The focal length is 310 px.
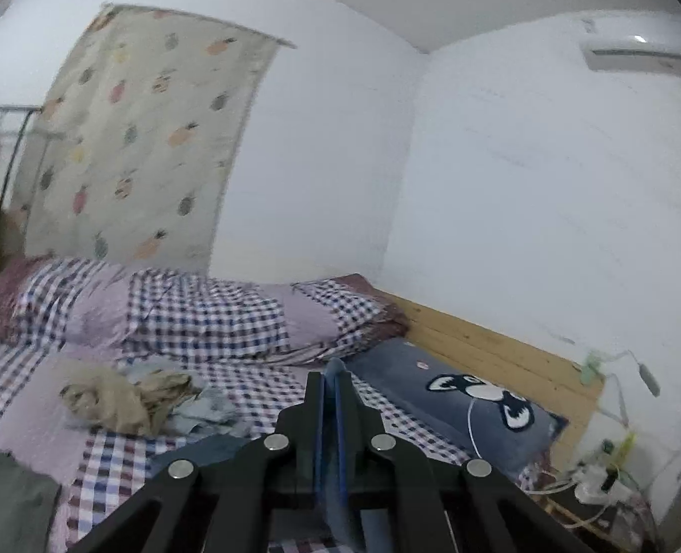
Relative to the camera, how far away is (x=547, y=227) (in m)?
1.145

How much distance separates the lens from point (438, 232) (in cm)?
169.2

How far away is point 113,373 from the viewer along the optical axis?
548 millimetres

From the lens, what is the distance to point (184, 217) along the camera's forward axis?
1386 millimetres

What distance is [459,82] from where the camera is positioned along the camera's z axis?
1.682 meters

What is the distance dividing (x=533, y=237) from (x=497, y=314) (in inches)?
15.35

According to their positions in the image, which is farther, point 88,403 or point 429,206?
point 429,206

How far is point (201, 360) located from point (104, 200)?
37.39 inches

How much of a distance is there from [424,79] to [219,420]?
248.6 centimetres

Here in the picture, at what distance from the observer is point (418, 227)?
182.7cm

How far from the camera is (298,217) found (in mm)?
1684

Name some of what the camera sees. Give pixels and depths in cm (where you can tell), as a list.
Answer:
- rolled checked quilt [182,315]: 101.7 cm
- dark blue-teal shirt [339,505]
- checked bedsheet [121,460]: 42.0 cm
- dog-face pillow [472,405]: 90.4 cm
- cluttered bedside stand [602,485]

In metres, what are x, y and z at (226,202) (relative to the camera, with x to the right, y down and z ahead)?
(-0.576, -0.385, 1.478)

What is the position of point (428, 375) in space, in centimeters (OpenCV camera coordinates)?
(36.4, 39.7, 118.5)

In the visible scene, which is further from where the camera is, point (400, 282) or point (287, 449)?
point (400, 282)

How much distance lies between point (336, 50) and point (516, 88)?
1.123 metres

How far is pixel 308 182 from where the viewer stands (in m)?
1.683

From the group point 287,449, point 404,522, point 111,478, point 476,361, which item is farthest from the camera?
point 476,361
